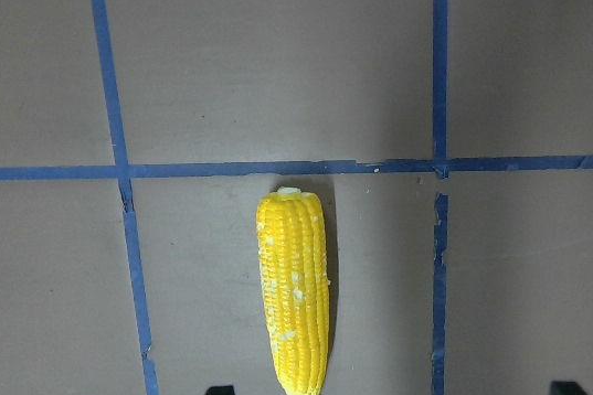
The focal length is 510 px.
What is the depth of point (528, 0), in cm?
34.5
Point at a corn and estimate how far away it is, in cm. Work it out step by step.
Location: (290, 215)
Endpoints: (264, 305), (328, 300)
Apparent size = sqrt((328 - 264)**2 + (305 - 300)**2) = 64 px
True size ~ 4.6 cm
Depth = focal length * true size / apparent size = 510 * 4.6 / 64 = 36.7 cm
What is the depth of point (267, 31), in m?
0.355
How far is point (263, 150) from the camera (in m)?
0.377
